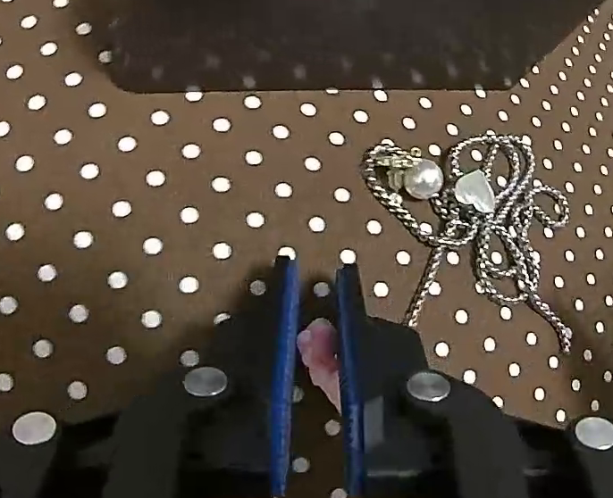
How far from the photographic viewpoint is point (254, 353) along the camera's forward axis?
0.304 ft

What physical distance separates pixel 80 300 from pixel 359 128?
9.1 centimetres

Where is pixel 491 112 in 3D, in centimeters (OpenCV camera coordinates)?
(6.5, -4.6, 17.9)

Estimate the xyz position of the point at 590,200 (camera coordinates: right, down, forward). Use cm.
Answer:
(10.4, -1.4, 18.3)

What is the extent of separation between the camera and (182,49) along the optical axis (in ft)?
0.398

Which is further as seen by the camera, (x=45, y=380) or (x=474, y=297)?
(x=474, y=297)

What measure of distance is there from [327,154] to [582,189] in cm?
10.1

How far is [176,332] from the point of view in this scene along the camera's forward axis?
0.399ft

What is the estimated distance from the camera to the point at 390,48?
141mm

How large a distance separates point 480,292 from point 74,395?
0.110 metres

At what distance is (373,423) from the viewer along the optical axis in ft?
0.261

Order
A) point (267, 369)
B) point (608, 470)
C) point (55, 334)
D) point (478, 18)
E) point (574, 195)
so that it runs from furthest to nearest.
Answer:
point (574, 195) > point (478, 18) > point (55, 334) > point (267, 369) > point (608, 470)

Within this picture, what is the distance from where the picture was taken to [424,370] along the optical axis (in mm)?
90

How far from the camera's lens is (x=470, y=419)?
0.250 ft

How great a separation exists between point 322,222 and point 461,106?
0.069 meters

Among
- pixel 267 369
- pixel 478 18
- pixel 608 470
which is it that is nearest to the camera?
pixel 608 470

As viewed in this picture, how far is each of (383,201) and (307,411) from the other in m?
0.061

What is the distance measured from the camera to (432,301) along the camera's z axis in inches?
5.78

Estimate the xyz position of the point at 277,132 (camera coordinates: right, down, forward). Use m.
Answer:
(-0.008, -0.031, 0.146)

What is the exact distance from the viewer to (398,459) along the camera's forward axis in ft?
0.244

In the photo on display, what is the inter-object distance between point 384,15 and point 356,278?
64mm

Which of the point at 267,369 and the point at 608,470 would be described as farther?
the point at 267,369

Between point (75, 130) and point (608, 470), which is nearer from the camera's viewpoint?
point (608, 470)
